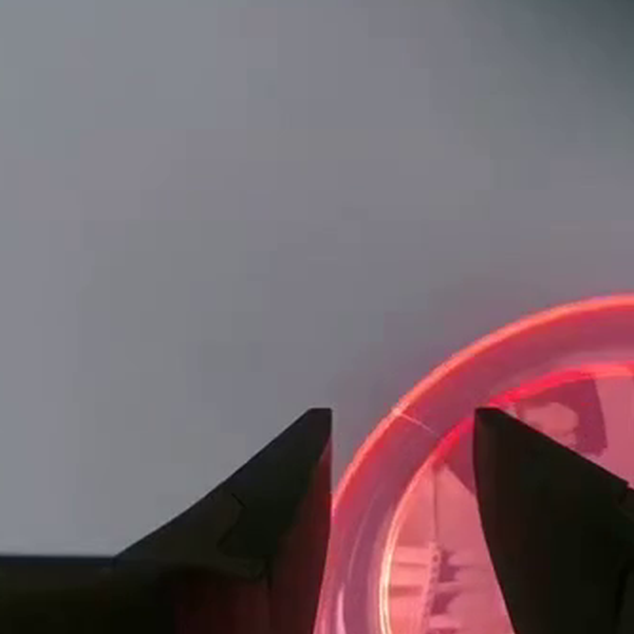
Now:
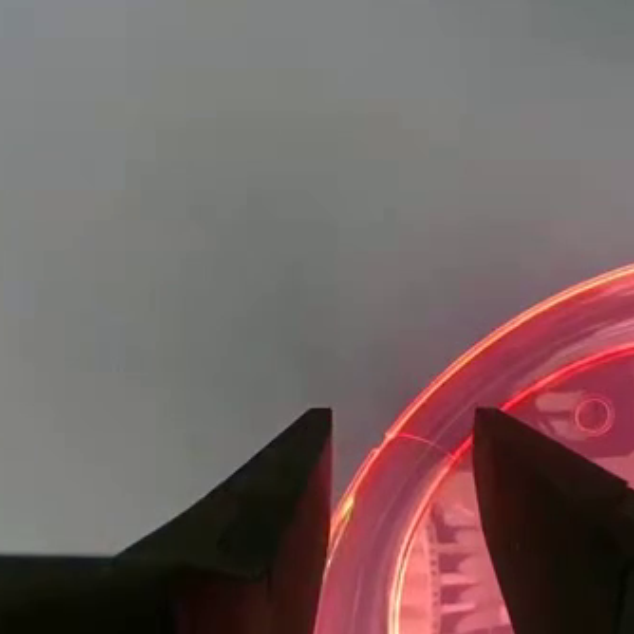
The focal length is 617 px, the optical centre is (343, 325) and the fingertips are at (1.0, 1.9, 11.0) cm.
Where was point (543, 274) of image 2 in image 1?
[521, 298]
